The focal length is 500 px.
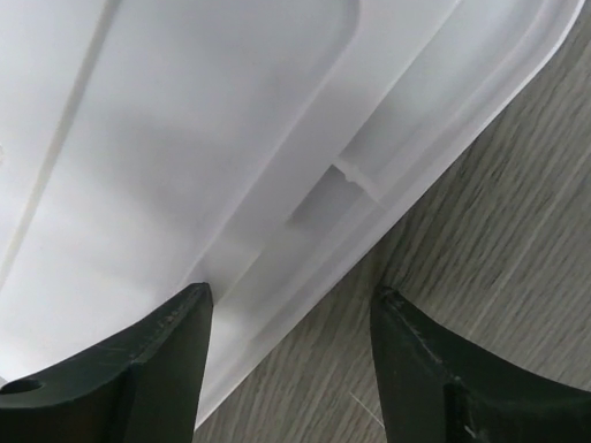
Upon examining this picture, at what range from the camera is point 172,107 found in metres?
0.14

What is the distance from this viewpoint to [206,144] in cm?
14.1

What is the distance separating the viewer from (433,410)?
77 millimetres

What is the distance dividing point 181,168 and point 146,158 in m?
0.01

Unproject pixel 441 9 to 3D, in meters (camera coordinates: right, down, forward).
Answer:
(0.032, -0.047, 0.111)

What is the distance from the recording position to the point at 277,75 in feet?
0.42

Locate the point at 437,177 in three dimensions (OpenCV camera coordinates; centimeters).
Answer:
(3.7, -1.1, 12.9)

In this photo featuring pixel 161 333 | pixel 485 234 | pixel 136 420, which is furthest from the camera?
pixel 485 234

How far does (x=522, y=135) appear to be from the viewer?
0.393ft

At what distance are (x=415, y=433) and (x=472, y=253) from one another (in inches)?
2.44

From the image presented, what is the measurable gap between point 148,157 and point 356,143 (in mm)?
61

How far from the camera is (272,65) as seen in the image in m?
0.13

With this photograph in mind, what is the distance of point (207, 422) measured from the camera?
192mm

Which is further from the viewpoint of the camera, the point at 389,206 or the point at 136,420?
the point at 389,206

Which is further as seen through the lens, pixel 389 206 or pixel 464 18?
pixel 389 206

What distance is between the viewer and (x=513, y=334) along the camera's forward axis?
143mm

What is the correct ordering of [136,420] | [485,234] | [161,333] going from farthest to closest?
1. [485,234]
2. [161,333]
3. [136,420]

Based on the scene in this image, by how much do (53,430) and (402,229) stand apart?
104mm

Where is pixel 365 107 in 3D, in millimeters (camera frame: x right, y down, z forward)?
(18, -29, 126)

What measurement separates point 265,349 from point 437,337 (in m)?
0.08

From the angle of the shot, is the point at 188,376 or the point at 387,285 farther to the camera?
the point at 387,285

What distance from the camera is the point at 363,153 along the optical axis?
0.13 meters
